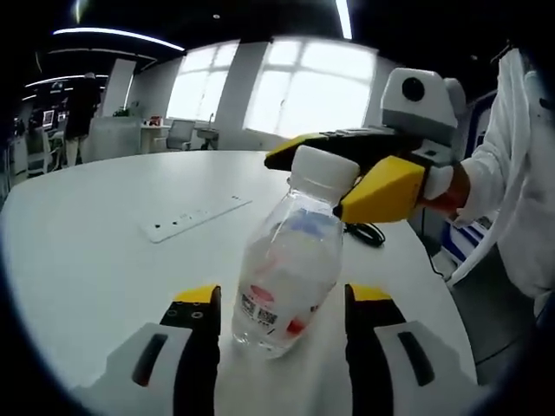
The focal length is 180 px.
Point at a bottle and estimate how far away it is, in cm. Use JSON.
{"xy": [291, 259], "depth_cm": 7.8}
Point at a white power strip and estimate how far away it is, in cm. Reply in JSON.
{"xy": [159, 229], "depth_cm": 25.0}
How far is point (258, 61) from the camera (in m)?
2.259
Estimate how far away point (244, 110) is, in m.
2.563
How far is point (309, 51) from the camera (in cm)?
201.3
